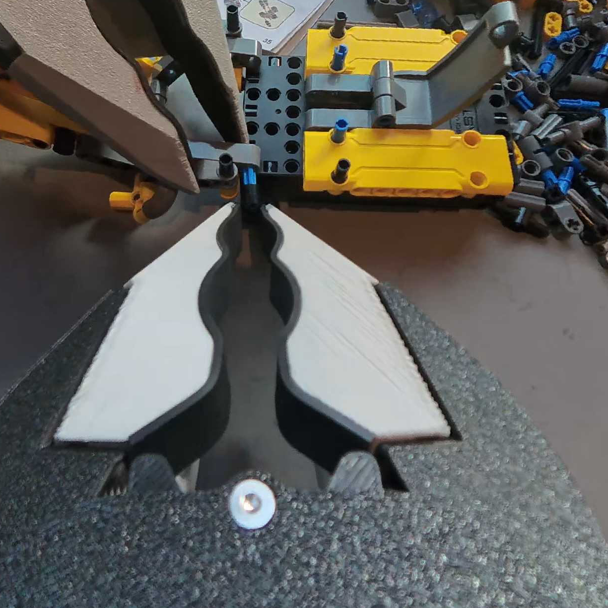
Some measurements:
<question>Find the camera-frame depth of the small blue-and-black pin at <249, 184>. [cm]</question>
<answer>Roughly 13.8 cm from the viewpoint.</answer>
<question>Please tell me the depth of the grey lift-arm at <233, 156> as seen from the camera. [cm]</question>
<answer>It's roughly 13.6 cm from the lens.</answer>
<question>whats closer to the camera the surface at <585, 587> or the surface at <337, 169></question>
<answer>Going with the surface at <585, 587>.</answer>
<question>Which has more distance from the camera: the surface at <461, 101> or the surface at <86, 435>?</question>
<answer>It would be the surface at <461, 101>.</answer>
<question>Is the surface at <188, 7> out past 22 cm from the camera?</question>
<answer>nope</answer>
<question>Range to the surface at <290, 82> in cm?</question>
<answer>Somewhere near 15.4 cm.</answer>
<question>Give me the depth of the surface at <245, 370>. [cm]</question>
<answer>15.5 cm or so.</answer>
